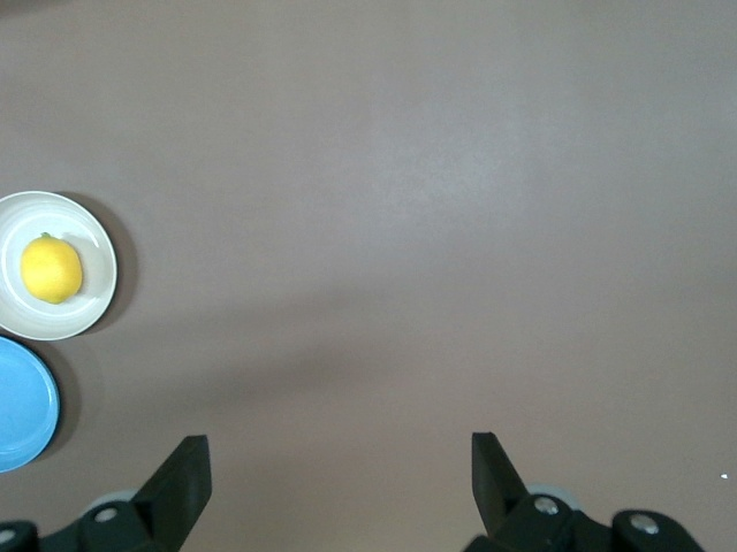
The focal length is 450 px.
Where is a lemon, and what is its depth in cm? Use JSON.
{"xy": [52, 268], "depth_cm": 55.2}
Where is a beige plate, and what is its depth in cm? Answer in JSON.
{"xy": [99, 301], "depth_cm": 60.2}
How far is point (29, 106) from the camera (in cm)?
58.7
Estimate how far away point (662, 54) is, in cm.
57.5
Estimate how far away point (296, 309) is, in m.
0.614
